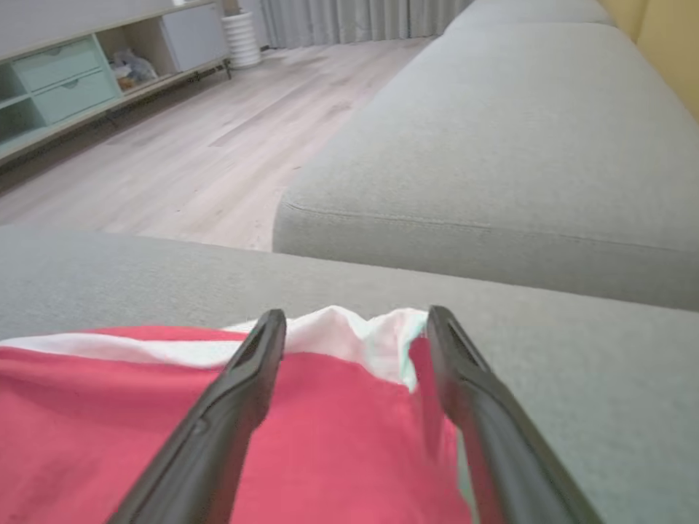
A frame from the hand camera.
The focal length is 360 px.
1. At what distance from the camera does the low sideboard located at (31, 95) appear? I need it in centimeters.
167.1 centimeters
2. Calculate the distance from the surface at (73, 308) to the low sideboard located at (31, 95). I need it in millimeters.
2036 millimeters
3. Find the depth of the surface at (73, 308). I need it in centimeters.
28.8 centimeters
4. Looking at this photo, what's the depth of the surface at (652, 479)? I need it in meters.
0.143 meters
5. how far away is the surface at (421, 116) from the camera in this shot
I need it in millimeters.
557 millimeters
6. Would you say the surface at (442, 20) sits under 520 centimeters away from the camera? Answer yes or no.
Yes
